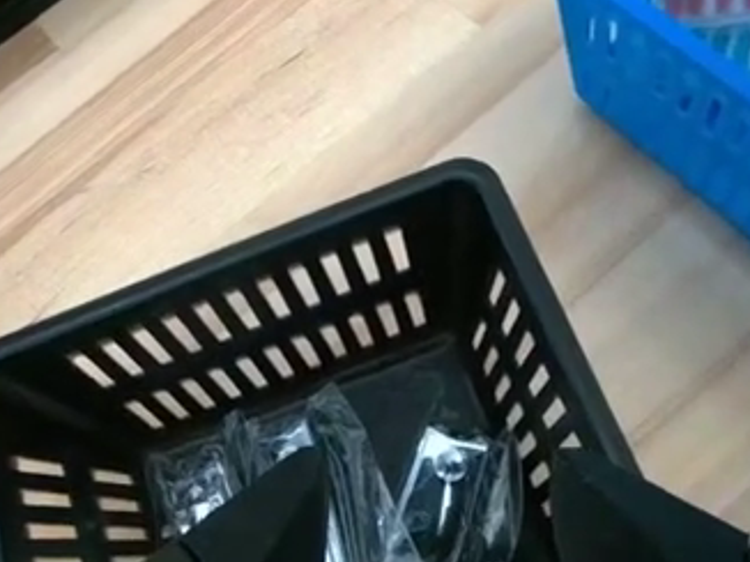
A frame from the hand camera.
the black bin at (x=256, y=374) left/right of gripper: Left.
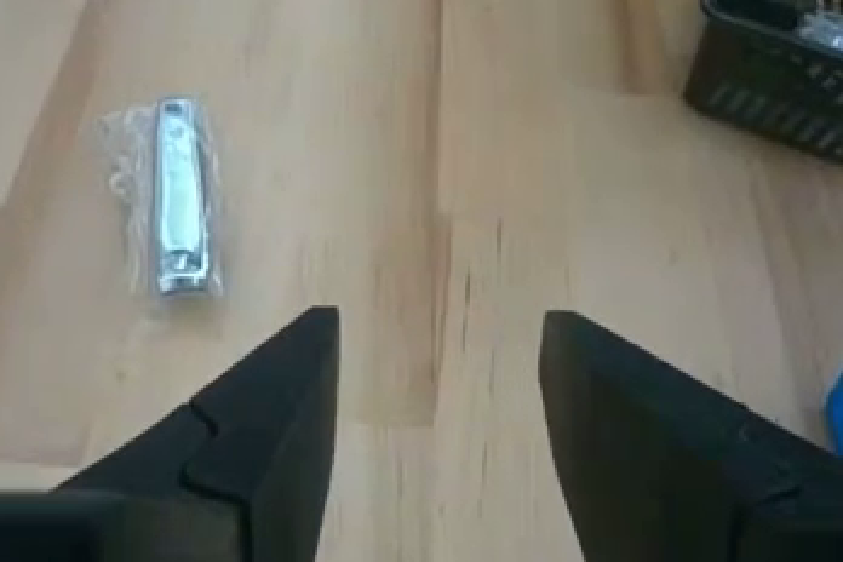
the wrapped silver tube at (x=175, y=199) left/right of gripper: Left.
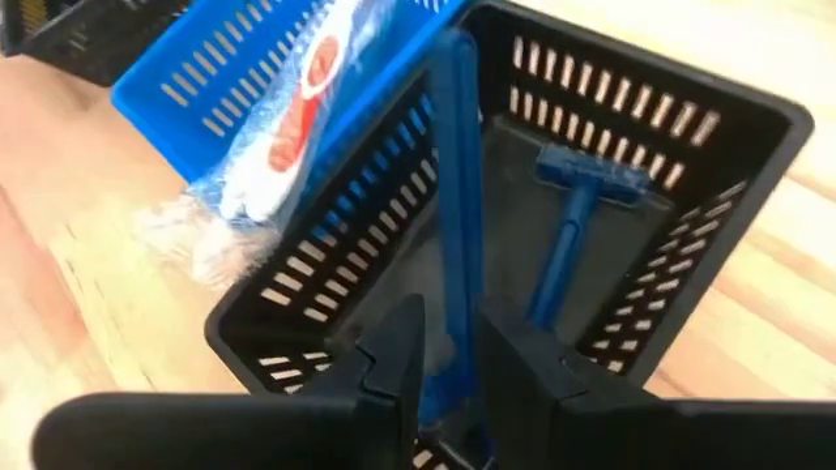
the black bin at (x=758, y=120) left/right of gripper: Right.
